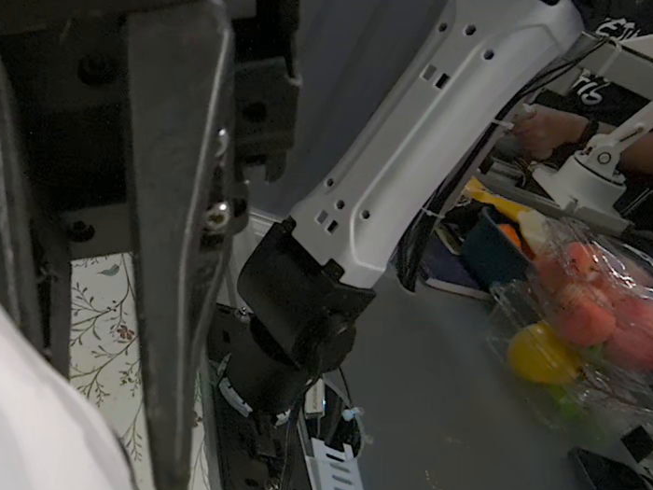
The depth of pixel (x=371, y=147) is 433 mm.
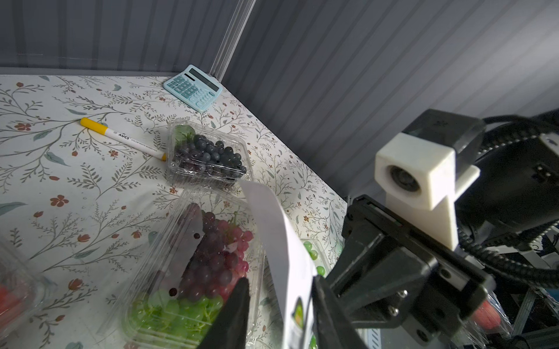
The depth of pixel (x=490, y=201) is 147 mm.
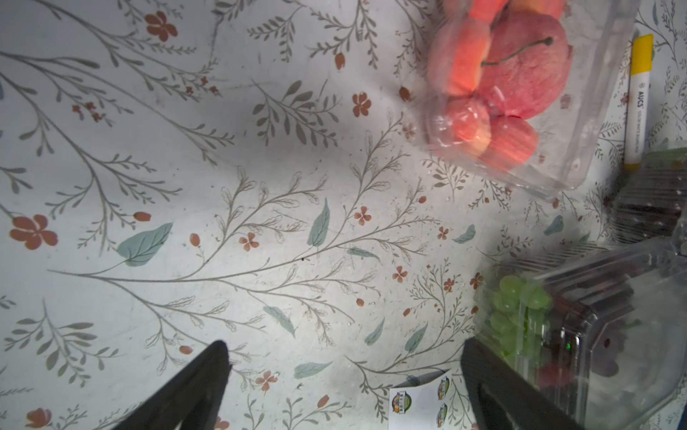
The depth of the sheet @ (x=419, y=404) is 239 mm.
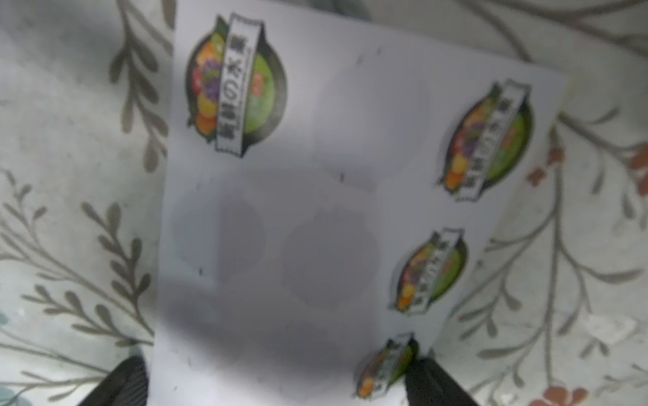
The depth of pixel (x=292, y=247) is 72 mm.
